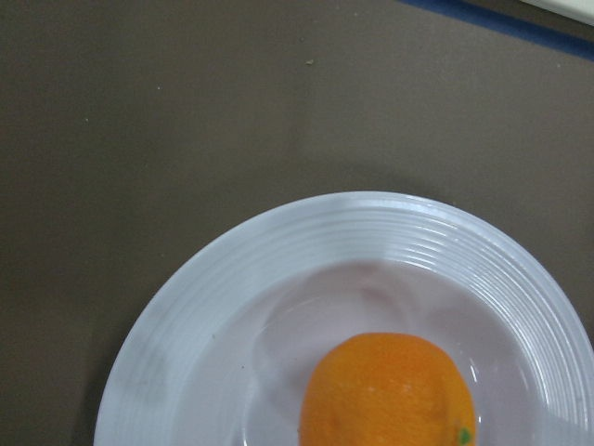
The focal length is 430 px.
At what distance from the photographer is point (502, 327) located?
0.195m

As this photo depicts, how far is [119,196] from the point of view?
20.5cm

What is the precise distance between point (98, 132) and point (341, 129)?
0.383 ft

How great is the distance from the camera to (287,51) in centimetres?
21.2

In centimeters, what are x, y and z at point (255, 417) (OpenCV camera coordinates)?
(-1.9, 9.1, 20.3)

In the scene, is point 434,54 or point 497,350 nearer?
point 497,350

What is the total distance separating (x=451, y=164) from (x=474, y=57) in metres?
0.057

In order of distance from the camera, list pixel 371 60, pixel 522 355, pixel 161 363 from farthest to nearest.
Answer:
pixel 371 60 > pixel 522 355 > pixel 161 363

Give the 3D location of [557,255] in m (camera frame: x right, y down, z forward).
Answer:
(0.139, 0.017, 0.229)

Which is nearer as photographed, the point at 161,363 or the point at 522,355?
the point at 161,363

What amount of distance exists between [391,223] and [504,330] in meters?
0.073

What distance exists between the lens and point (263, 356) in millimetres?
199

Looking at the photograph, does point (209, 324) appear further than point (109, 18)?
No

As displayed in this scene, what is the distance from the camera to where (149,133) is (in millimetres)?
206

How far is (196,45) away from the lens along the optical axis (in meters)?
0.208

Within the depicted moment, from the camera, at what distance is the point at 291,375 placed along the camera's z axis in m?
0.205

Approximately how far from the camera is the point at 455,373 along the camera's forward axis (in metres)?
0.170

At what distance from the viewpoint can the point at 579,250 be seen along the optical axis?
9.08 inches

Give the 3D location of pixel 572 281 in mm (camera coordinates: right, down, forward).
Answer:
(148, 30, 230)

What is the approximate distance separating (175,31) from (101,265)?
11.7cm

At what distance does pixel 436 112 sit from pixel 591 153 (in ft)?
0.293

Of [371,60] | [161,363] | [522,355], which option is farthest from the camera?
[371,60]

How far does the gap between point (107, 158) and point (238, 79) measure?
0.073 meters
